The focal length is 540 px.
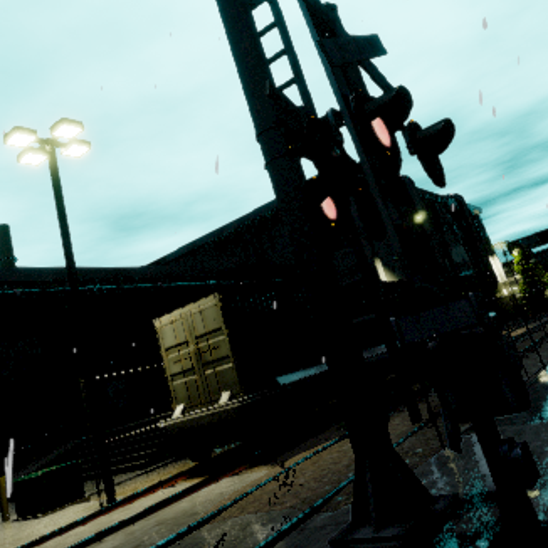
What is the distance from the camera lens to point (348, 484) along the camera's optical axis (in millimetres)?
8236

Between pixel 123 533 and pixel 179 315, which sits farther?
pixel 179 315

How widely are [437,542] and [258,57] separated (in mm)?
5696

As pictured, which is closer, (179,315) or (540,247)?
(179,315)

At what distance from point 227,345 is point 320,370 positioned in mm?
3690

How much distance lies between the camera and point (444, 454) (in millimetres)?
8595

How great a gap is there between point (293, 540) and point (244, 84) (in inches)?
217

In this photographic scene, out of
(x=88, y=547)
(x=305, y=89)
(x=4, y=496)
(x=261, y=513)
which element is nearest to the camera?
(x=305, y=89)

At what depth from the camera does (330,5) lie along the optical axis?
5200 mm

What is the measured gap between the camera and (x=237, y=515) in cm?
862

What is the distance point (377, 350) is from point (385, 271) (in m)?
24.8

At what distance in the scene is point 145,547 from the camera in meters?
8.38

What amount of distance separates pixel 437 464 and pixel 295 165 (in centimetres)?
477

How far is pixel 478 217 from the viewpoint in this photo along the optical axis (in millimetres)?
75579

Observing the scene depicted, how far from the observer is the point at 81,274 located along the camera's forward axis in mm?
31382

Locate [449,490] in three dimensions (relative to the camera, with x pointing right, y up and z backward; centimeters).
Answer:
(205, -246, -676)

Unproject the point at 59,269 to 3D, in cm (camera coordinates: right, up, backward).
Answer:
(-1215, 44, -3030)

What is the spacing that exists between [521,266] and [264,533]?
73022 mm

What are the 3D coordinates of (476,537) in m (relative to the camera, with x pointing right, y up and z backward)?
(1.77, -2.26, -5.14)

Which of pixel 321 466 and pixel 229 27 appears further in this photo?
pixel 321 466

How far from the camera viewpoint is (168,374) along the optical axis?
15168mm

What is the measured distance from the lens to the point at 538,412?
10478 mm

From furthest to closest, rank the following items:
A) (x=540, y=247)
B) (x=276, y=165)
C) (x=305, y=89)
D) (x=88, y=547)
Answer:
1. (x=540, y=247)
2. (x=88, y=547)
3. (x=305, y=89)
4. (x=276, y=165)
